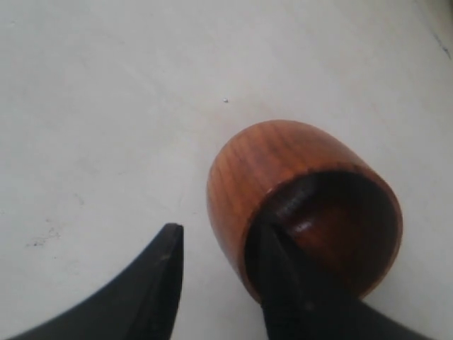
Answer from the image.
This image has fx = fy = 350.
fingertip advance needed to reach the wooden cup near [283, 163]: 1.8 cm
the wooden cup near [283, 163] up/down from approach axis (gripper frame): up: 2.4 cm
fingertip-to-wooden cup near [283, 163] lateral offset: right: 2.2 cm
